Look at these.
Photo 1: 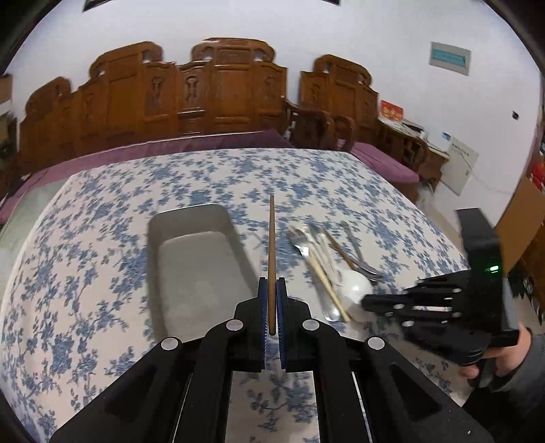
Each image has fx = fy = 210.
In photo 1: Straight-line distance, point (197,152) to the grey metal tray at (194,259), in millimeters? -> 441 millimeters
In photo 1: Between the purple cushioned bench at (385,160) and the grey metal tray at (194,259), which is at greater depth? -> the purple cushioned bench
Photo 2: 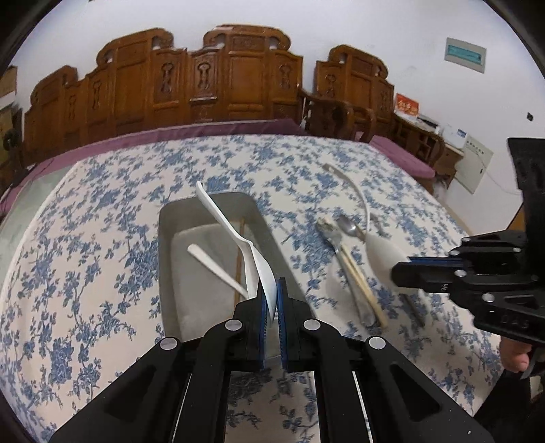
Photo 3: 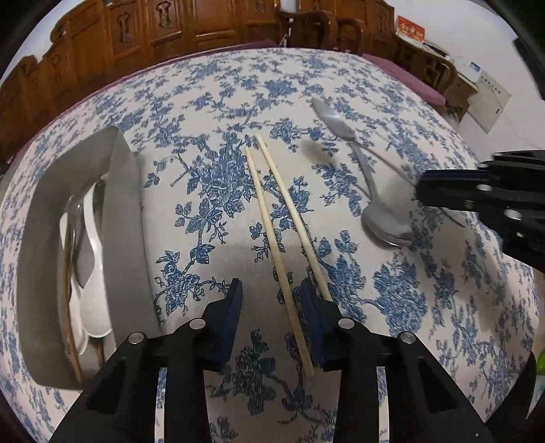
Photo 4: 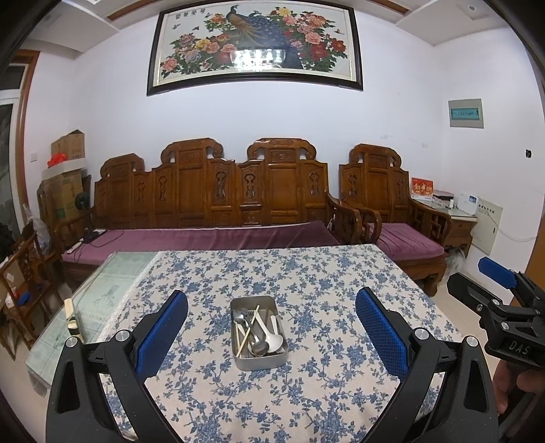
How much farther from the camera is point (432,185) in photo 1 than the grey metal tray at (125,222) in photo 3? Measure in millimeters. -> 1317 millimeters
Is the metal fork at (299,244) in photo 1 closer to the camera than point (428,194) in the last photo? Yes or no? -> yes
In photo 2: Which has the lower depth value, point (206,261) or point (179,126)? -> point (206,261)
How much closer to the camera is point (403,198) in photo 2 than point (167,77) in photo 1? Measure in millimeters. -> 431 millimeters
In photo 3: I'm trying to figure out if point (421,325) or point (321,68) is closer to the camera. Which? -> point (421,325)
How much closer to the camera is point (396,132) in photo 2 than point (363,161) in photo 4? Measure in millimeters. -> 257 millimeters
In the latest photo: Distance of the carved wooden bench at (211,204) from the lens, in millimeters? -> 1528 millimeters
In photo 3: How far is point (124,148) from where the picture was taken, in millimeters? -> 138 millimeters
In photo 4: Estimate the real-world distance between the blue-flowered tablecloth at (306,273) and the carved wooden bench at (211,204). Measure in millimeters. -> 1022 millimeters
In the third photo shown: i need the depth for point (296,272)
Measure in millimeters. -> 138 millimeters
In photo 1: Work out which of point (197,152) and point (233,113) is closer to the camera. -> point (197,152)
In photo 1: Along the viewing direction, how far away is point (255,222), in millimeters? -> 374 millimeters
